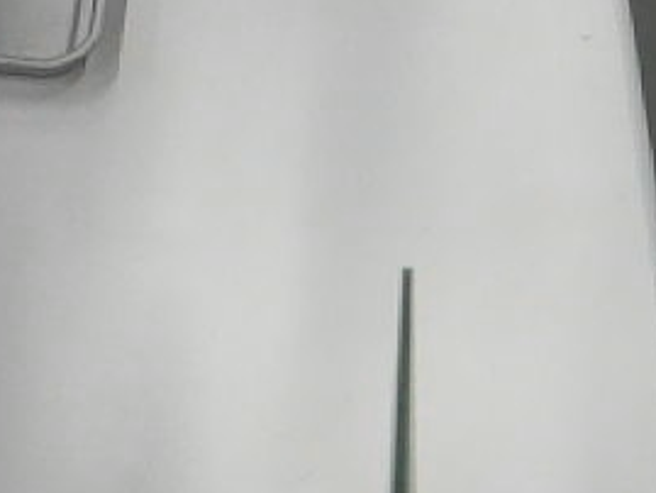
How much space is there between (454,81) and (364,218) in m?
0.065

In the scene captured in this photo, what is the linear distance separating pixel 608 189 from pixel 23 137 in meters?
0.184

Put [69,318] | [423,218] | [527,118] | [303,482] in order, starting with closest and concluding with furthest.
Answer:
[303,482] → [69,318] → [423,218] → [527,118]

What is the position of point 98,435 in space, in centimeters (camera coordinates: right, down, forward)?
(-6.2, 5.1, 32.5)

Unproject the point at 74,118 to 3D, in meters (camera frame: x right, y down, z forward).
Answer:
(-0.079, -0.039, 0.383)

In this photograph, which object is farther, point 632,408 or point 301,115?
point 301,115

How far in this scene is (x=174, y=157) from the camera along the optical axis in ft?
1.239

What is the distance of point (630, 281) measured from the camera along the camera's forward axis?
0.365m

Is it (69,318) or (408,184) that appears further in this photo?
(408,184)

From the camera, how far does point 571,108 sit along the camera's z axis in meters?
0.401

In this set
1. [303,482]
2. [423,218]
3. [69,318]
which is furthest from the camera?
[423,218]

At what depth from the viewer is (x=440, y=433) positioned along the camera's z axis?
0.332 m

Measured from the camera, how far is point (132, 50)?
0.400m

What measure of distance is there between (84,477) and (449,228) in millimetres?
133

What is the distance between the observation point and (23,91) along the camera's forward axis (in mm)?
387

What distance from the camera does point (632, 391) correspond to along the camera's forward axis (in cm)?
34.4

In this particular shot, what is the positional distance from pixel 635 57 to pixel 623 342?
0.116 meters

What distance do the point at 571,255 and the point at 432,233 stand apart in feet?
0.144

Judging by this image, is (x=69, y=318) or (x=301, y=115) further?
(x=301, y=115)

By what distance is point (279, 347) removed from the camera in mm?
344

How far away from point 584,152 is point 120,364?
16.5 centimetres

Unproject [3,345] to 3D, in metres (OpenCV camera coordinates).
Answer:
(-0.090, 0.028, 0.338)

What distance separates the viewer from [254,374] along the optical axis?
338 millimetres
